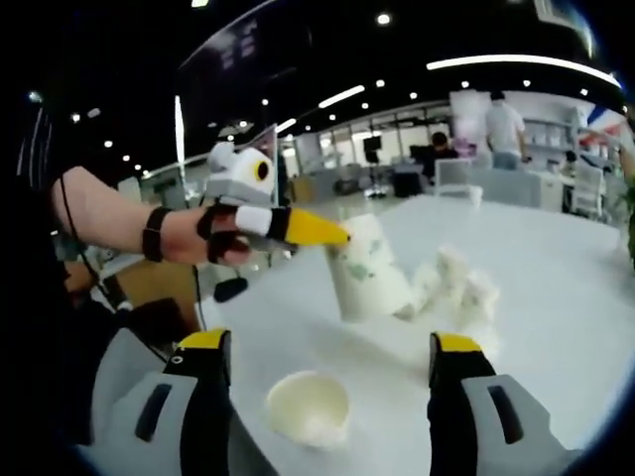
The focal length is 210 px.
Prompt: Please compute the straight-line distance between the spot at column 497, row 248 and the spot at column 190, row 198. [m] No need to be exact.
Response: 5.97 meters

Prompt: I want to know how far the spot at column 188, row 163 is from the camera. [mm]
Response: 4312 millimeters

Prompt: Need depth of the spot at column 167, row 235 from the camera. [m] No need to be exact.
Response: 0.19 meters

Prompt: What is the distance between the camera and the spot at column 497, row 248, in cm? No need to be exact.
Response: 43 centimeters

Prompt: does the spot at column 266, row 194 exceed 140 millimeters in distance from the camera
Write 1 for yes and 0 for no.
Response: 1

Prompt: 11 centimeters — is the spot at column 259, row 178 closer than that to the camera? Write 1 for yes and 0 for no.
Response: 0

